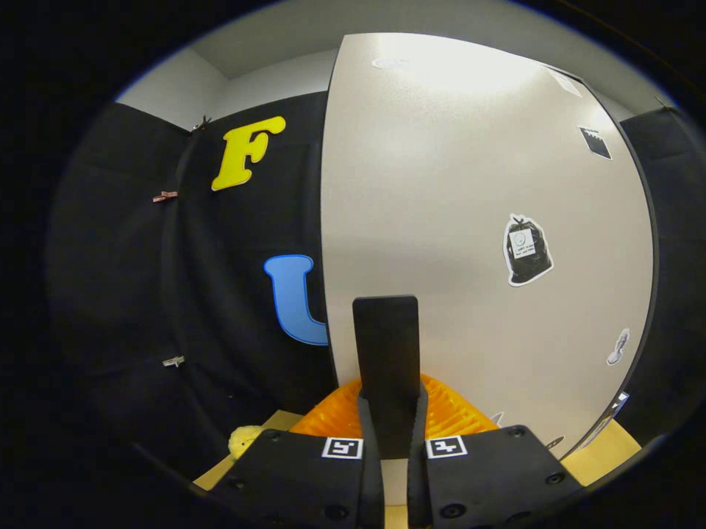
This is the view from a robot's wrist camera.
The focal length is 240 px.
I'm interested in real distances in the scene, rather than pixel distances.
Q1. Point x=259, y=361 and point x=254, y=430: distance? Don't use digits.
A1. Twenty-eight centimetres

Q2. How much distance separates the camera from point x=259, y=361? Don't use digits.
A2. Sixty-five centimetres

Q3. How far off is point x=206, y=350 from whoever took this picture? Don't use digits.
A3. Sixty-five centimetres

Q4. Figure out the depth difference between point x=270, y=350 and the closer point x=254, y=430
Don't use digits.
A4. Twenty-six centimetres

Q5. Distance, point x=270, y=350 to point x=245, y=413? Don't use digits.
A5. Thirty-two centimetres

Q6. Estimate the true distance between point x=216, y=281 and point x=206, y=350. Don't use digits.
A6. Twenty-seven centimetres

